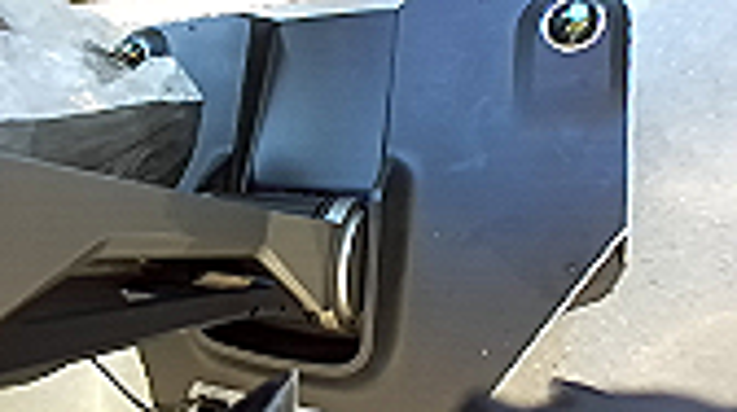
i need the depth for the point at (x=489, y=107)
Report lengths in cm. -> 40.1 centimeters.
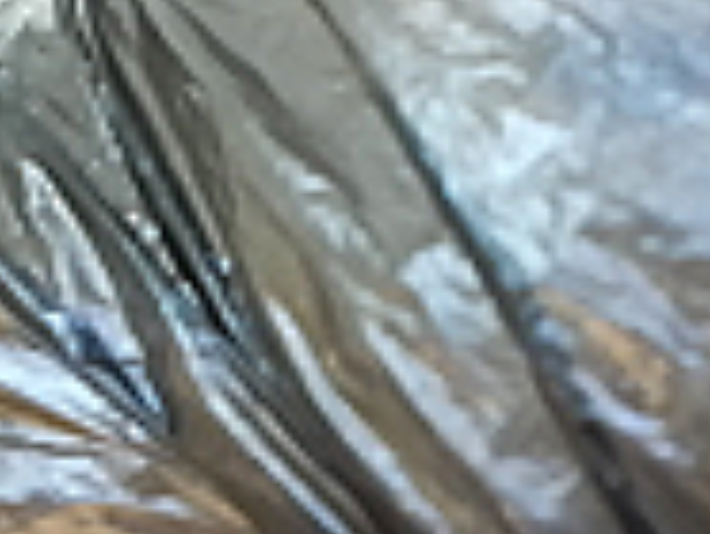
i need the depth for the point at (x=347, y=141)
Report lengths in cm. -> 13.2 centimeters.
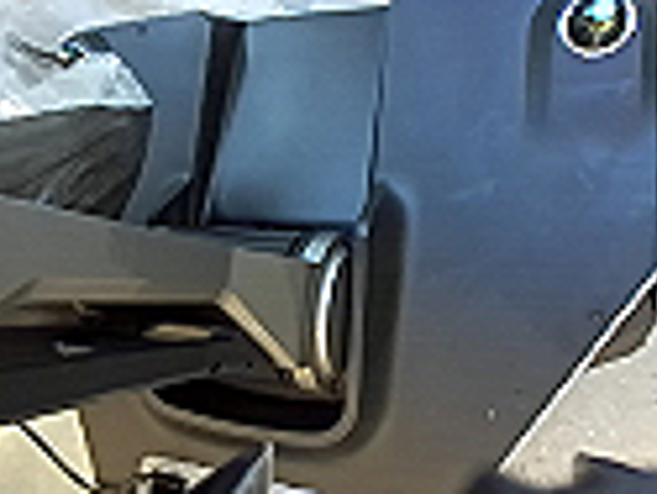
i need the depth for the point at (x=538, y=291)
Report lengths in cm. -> 36.8 centimeters.
